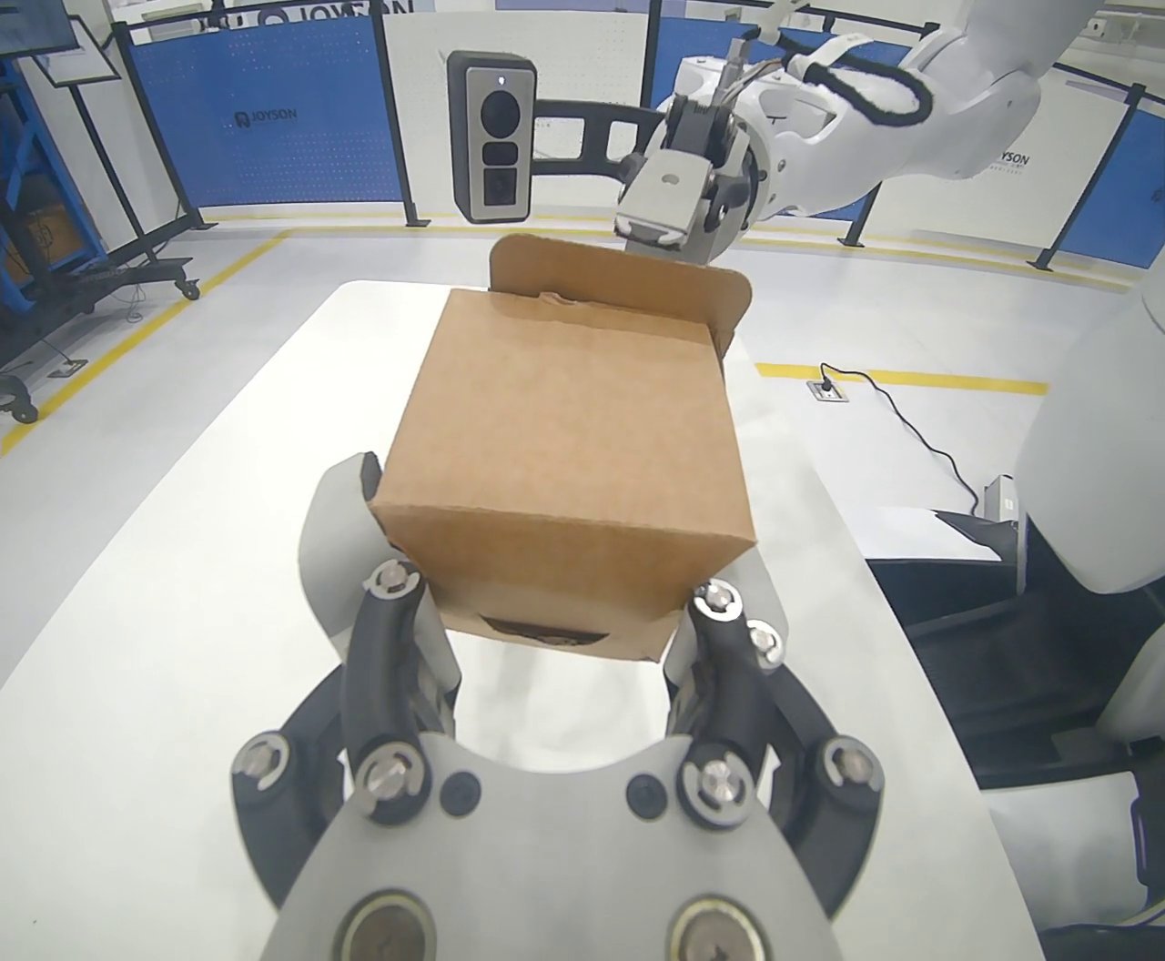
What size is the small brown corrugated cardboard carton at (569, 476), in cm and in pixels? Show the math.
Physical span ~ 10.9 cm
Edge pixels: (541, 644), (608, 248)
Span in the image = sqrt((608 - 541)**2 + (644 - 248)**2) = 402 px
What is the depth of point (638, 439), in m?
0.093
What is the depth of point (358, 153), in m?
2.523
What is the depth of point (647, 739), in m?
0.248
